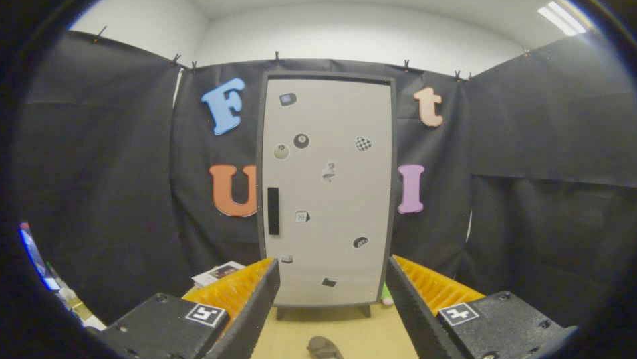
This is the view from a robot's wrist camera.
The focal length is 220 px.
viewer distance to the box at pixel x=218, y=272: 81.4 cm.
distance camera to the spot at pixel x=186, y=39: 104.2 cm.
more distant: the spot at pixel x=159, y=242 or the tall pale shoe cabinet at pixel x=327, y=190: The spot at pixel x=159, y=242.
distance from camera to the dark vertical handle at pixel x=273, y=210: 58.0 cm.
depth reading for the spot at pixel x=247, y=43: 121.5 cm.
range the box at pixel x=218, y=272 to the spot at pixel x=247, y=43: 167.4 cm.
